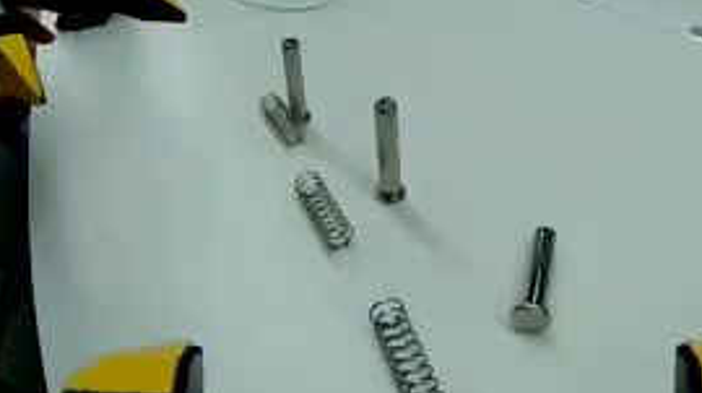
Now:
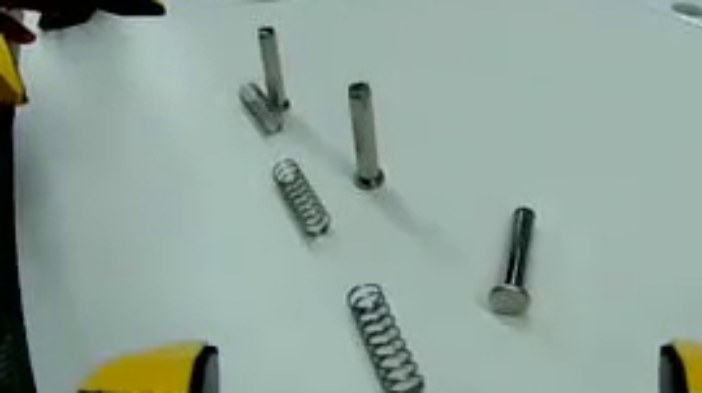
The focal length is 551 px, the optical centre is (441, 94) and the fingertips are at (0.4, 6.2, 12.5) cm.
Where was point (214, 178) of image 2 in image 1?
[234, 187]
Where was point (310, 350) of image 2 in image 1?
[329, 362]
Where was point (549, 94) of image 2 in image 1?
[569, 114]
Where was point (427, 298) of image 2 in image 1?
[447, 314]
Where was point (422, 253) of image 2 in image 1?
[443, 269]
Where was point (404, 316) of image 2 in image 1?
[425, 331]
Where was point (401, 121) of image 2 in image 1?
[422, 136]
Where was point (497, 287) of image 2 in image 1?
[519, 306]
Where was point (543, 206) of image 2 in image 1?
[563, 227]
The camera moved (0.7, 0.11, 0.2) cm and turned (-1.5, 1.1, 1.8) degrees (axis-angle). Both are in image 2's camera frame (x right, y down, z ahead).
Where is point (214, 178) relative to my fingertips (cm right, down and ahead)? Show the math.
Same point in image 1: (234, 187)
Lens distortion: too large to triangulate
Estimated depth ≈ 29.9 cm
Right of the camera ≈ -13.3 cm
Down from the camera ≈ 4.9 cm
Offset = (right, down, depth) - fingertips = (-13.3, 4.9, 29.9) - (0.4, 6.2, 12.5) = (-13.7, -1.3, 17.4) cm
Is that point where the fingertips would close? no
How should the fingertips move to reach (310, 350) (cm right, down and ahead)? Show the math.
Same point in image 1: (329, 362)
Lens distortion: too large to triangulate
Estimated depth ≈ 20.1 cm
Right of the camera ≈ -5.3 cm
Down from the camera ≈ 10.3 cm
Offset = (right, down, depth) - fingertips = (-5.3, 10.3, 20.1) - (0.4, 6.2, 12.5) = (-5.7, 4.1, 7.6) cm
Is that point where the fingertips would close? no
